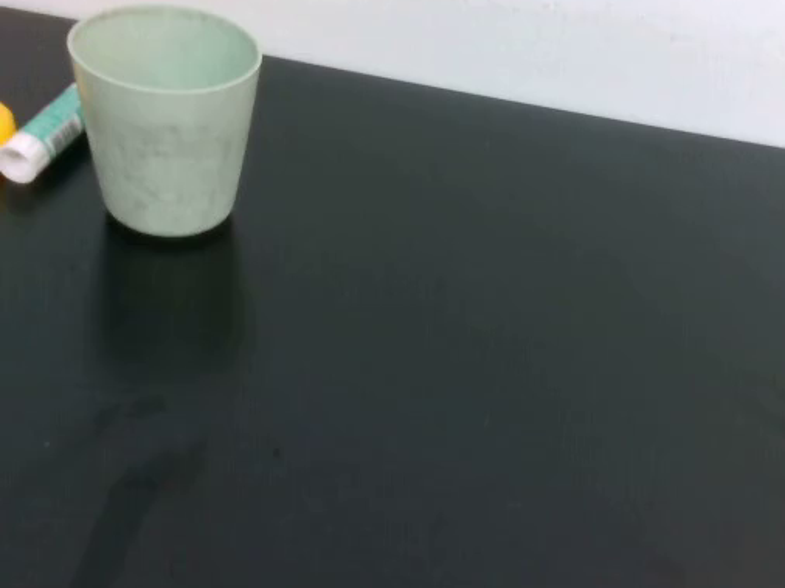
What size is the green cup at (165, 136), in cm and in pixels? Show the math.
Physical span ≈ 10.9 cm
Opposite edges: (165, 6), (165, 235)
Span in the image = 235 - 6 = 229 px
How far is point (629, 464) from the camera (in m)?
0.406
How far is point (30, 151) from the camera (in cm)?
46.3
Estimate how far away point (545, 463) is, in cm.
39.7
